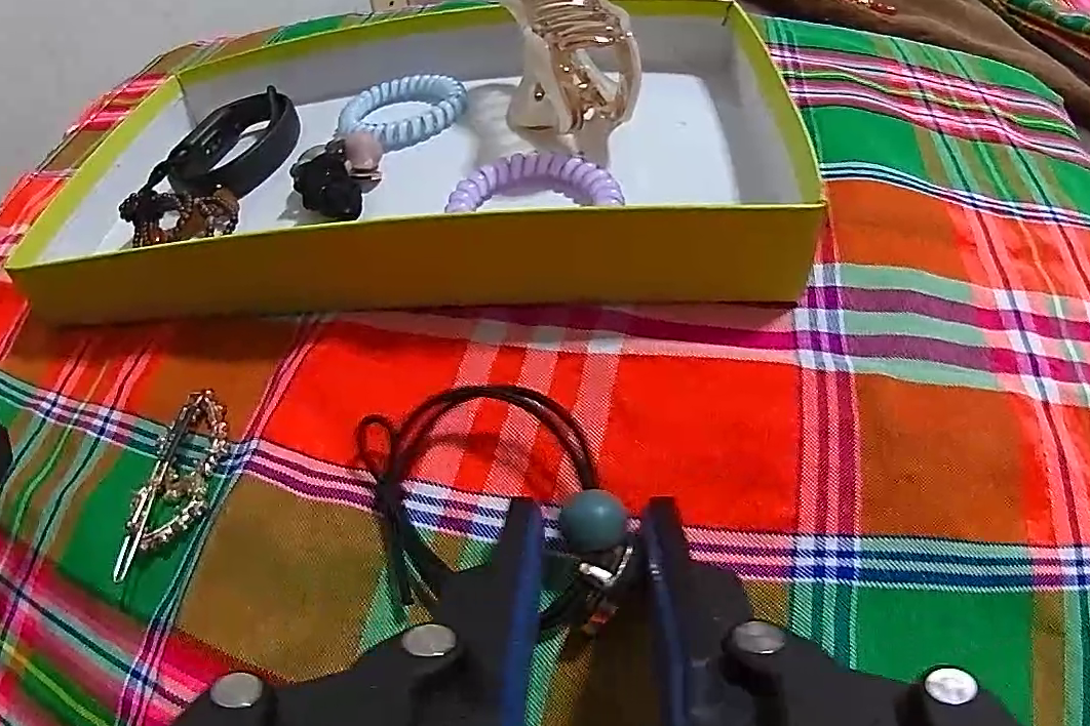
Which of the black elastic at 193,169 or the teal bead at 592,521 would come nearer the other if slid rightward in the camera's view? the black elastic
To touch the teal bead at 592,521, would the camera have to travel farther than the black elastic is from it? no
If the black elastic stays put and the teal bead at 592,521 is nudged so they touch, which way is the teal bead at 592,521 nudged, right or left, as the camera sees it? left
To slide the yellow-rimmed box at 712,160 toward the centre of the photo, which side of it should I push, right or left? right
With depth measured from the camera, does `depth(the teal bead at 592,521) > depth(the black elastic)` hold? no
If the plaid cloth at 969,456 were pushed to the left in the image, would it end up nearer the photo's centre? yes
